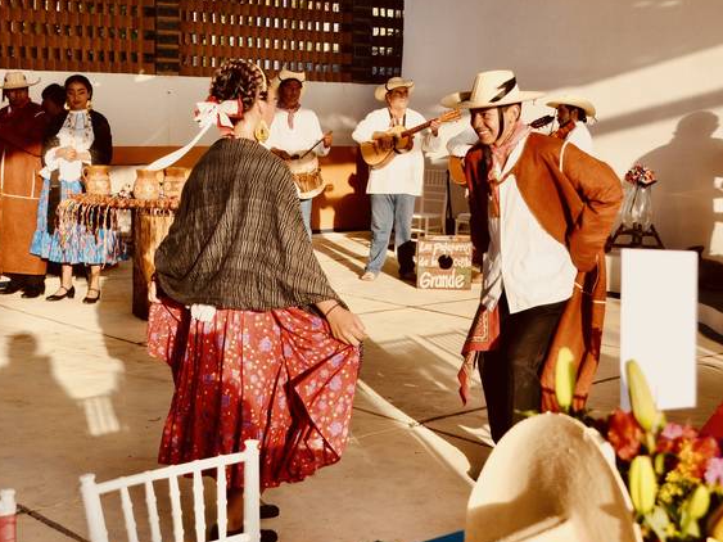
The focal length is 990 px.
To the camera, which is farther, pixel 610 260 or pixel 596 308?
pixel 610 260

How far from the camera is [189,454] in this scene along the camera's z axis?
3.69 meters

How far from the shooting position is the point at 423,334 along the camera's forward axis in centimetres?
723

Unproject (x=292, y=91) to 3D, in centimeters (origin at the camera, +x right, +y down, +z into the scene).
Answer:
(-58, -151, 839)

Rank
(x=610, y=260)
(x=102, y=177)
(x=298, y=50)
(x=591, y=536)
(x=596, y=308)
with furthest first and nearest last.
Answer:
(x=298, y=50), (x=610, y=260), (x=102, y=177), (x=596, y=308), (x=591, y=536)

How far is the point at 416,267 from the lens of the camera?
890 centimetres

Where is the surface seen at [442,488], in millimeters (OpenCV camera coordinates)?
(358, 961, 4333)

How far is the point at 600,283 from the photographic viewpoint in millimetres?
4082

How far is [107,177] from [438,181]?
195 inches

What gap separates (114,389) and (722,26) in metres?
6.08

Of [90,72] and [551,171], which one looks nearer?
[551,171]

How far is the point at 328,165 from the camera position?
1206cm

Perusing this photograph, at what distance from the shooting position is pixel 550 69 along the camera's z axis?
10.3 m

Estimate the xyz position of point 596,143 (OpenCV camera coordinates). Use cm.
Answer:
(236, -128, 990)

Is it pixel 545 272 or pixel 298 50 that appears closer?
pixel 545 272

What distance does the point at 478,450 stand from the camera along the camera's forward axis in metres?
4.84

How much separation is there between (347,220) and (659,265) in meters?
11.2

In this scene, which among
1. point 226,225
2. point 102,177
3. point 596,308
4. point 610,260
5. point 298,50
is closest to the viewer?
point 226,225

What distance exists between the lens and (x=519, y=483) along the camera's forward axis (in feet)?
4.30

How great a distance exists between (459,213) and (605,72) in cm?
260

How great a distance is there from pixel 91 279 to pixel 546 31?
211 inches

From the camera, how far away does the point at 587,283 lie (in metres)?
4.08

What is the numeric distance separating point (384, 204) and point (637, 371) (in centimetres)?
788
